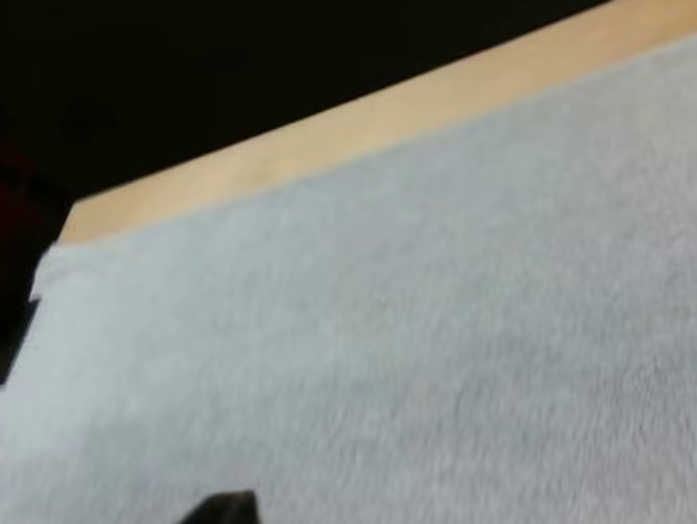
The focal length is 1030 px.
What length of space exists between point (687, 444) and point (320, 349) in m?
0.199

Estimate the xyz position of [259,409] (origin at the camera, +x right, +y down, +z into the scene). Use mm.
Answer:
(-42, 69, 489)

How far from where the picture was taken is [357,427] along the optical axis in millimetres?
436

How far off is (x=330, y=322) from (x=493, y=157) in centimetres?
10.7

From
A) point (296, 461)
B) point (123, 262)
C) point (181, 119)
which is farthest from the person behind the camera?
point (181, 119)

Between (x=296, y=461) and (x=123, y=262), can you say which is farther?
(x=123, y=262)

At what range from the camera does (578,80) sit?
44.6 cm

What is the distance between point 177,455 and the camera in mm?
516

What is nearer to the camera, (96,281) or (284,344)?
(284,344)

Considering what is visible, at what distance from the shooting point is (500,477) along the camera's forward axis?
1.211 feet

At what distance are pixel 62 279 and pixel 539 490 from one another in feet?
1.449

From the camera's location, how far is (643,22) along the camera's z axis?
436 mm

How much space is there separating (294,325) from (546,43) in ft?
0.579

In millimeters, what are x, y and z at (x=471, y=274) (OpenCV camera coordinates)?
(52, 5, 434)

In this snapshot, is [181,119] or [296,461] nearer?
[296,461]

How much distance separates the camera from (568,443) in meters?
0.356

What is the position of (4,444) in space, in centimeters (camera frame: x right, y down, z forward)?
(-20.9, 11.2, 64.7)

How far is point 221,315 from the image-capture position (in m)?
0.552

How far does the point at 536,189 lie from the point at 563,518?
0.484 ft

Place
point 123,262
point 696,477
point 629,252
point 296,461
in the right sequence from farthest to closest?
point 123,262
point 296,461
point 629,252
point 696,477

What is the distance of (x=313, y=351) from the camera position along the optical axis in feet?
1.583

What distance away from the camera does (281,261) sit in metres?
0.539
